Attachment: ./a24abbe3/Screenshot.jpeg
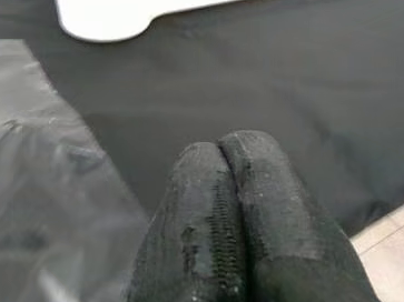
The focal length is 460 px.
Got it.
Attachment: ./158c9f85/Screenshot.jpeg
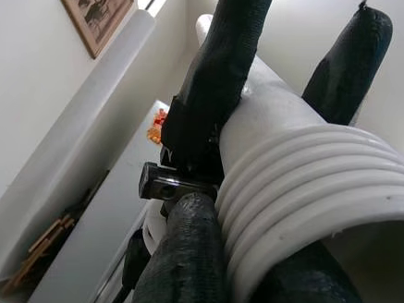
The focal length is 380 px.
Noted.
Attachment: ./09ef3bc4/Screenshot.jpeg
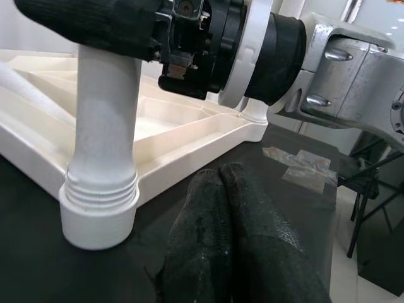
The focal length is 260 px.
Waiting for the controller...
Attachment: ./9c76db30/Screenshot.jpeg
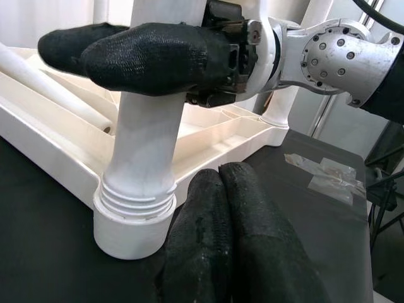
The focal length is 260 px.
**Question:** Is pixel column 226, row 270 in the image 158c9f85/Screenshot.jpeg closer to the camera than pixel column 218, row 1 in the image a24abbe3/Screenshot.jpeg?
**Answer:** Yes

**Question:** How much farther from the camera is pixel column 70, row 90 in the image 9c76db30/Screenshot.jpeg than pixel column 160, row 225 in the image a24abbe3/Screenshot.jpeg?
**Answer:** 25.5 cm

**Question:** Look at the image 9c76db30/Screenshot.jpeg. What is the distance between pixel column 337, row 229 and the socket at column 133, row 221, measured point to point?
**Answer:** 23.4 cm

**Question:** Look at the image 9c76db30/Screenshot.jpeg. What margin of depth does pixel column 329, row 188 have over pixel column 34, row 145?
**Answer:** 16.2 cm

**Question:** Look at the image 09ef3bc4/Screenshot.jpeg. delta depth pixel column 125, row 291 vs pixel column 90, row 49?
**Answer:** 2.9 cm

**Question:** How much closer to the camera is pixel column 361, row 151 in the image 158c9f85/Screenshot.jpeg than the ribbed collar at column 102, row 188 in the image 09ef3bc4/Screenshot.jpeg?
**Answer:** 10.7 cm

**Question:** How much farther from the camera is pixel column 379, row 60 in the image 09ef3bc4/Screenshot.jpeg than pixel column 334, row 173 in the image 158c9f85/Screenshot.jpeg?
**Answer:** 5.9 cm

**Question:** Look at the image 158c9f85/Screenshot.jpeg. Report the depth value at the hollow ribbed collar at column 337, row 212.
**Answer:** 5.7 cm

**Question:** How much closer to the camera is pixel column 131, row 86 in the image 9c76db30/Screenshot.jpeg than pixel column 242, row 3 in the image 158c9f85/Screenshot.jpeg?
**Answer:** 3.1 cm

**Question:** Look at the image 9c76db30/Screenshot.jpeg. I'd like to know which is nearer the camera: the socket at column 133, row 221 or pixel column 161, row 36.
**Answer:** Pixel column 161, row 36

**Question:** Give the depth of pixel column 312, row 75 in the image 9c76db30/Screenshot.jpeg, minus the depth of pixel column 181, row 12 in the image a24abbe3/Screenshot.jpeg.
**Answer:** -9.3 cm

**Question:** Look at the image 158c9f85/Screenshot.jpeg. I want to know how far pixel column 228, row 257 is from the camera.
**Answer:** 6.6 cm

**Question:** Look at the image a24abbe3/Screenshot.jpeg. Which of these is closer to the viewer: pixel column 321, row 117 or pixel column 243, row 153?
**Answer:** Pixel column 243, row 153

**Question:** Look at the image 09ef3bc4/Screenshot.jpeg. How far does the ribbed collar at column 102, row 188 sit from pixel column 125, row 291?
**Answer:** 6.9 cm

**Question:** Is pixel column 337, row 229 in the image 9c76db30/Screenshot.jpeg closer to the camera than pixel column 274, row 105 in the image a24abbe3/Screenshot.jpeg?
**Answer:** No

